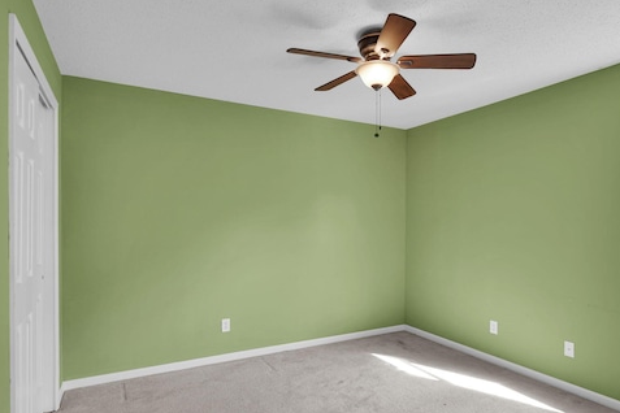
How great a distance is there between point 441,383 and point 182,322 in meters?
2.22

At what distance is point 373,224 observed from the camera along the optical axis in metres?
4.49

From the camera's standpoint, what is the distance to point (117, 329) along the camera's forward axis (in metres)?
3.25

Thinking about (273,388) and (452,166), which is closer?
(273,388)

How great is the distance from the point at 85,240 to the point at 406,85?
263 centimetres

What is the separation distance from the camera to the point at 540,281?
3196mm

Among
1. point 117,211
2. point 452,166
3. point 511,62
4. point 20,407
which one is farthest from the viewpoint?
point 452,166

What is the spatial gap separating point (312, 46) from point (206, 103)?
1.43 meters

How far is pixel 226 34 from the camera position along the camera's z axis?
245 cm

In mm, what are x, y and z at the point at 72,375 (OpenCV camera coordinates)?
(-1819, 1305, 3094)

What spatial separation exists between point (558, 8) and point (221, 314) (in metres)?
3.29

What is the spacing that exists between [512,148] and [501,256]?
958mm

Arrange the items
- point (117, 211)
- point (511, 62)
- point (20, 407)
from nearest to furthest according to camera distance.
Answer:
1. point (20, 407)
2. point (511, 62)
3. point (117, 211)

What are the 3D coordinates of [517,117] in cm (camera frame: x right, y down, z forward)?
(179, -76, 342)

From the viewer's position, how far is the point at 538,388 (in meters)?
2.97

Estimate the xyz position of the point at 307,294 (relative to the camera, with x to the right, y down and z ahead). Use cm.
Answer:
(-2, 90, 408)

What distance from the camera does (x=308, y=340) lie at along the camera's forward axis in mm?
4060

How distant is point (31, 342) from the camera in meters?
2.13

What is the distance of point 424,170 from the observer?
14.5ft

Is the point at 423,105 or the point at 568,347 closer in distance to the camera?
the point at 568,347

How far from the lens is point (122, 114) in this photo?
3340mm

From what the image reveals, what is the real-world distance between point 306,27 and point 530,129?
2.13 m

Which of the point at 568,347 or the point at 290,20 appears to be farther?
the point at 568,347
